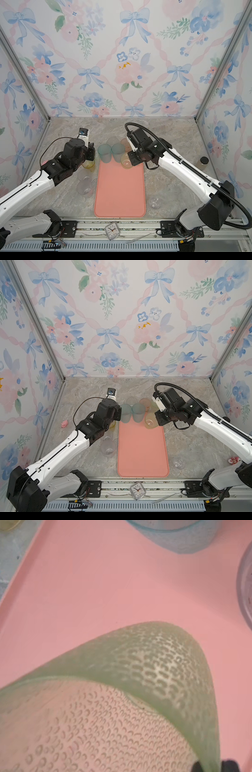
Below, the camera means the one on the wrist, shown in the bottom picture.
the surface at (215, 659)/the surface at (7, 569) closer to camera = The surface at (215, 659)
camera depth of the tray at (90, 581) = 31.5cm
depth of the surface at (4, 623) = 34.3cm
